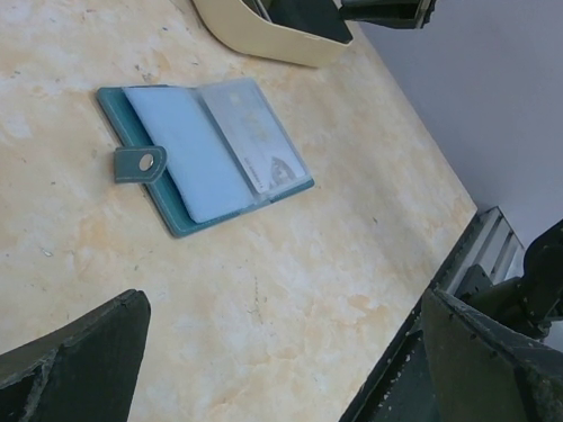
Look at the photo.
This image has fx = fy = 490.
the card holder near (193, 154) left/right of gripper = Left
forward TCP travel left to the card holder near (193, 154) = 16.1 centimetres
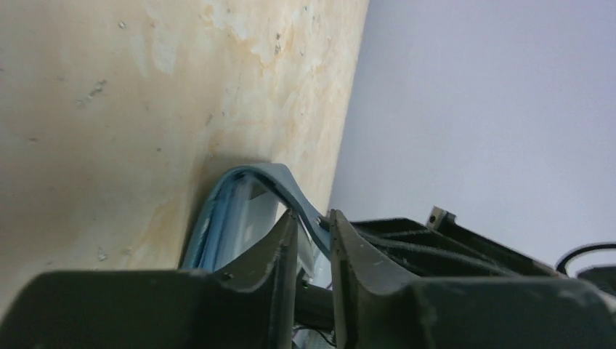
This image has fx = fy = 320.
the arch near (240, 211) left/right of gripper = Left
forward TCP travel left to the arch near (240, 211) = 2.1 centimetres
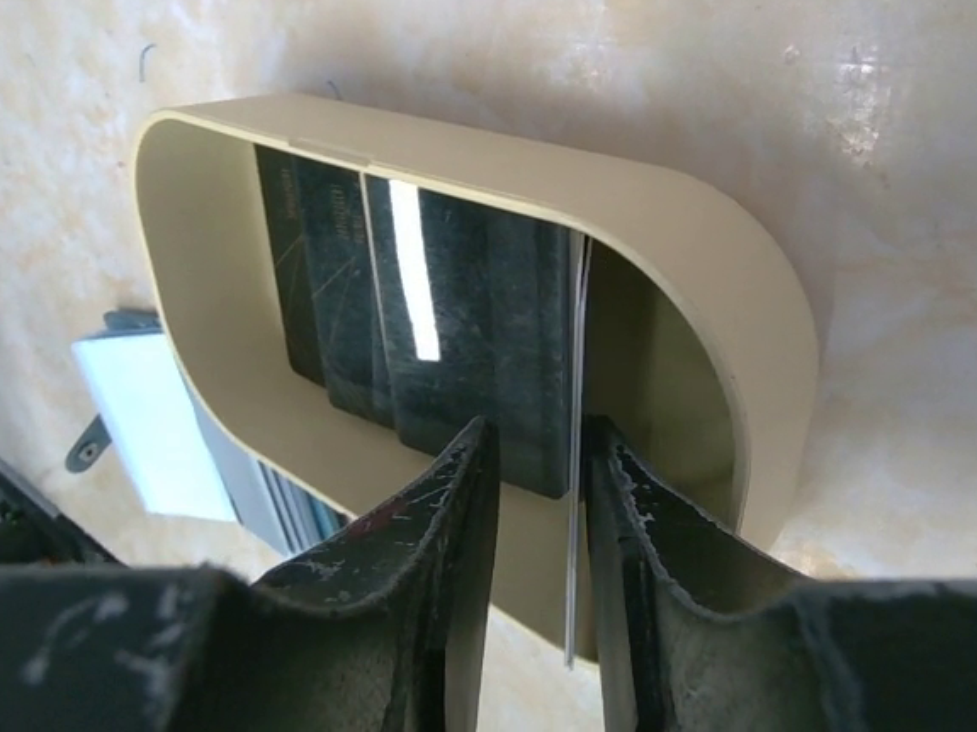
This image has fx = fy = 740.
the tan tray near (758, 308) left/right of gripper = Right
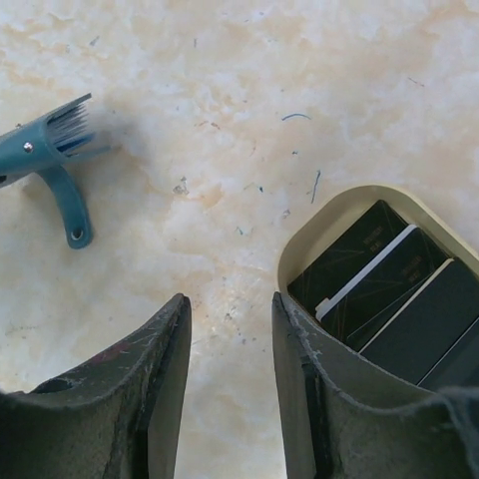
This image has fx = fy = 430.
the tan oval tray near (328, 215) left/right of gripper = Right
